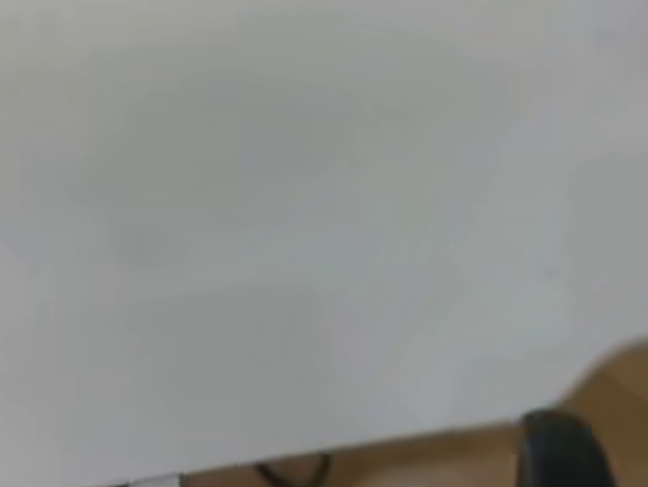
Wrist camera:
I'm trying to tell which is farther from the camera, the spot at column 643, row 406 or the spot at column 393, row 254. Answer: The spot at column 643, row 406.
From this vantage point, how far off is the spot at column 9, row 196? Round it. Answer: 48 cm.
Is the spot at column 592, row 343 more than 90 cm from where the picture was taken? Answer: Nope.
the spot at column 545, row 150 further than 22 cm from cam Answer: Yep.
